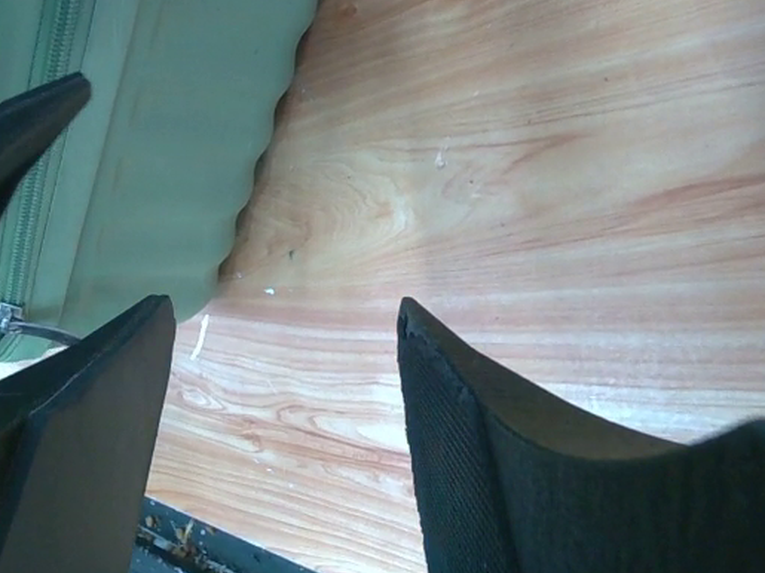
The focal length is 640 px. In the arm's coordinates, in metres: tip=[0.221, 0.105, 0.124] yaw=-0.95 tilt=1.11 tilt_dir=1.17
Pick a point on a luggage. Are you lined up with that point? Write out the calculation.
Luggage: at (155, 66)
Spot straight below the gripper: (518, 280)
Offset right in the picture: about -0.094 m
Offset up in the picture: about 0.078 m
Picture right, in the arm's axes = (cos(yaw), sin(yaw)) = (cos(-0.95), sin(-0.95)) = (0.582, -0.813)
Picture up, in the arm's axes = (-sin(yaw), cos(yaw)) = (0.813, 0.582)
Move = offset right * picture right + offset up * picture up = -0.094 * (0.582, -0.813) + 0.078 * (0.813, 0.582) = (0.009, 0.122) m
Target = tip + move = (0.221, 0.105) + (0.009, 0.122) = (0.230, 0.227) m
Length of the move = sqrt(0.009^2 + 0.122^2) = 0.122 m
Lined up (within 0.02 m)? 0.122 >= 0.02, so no
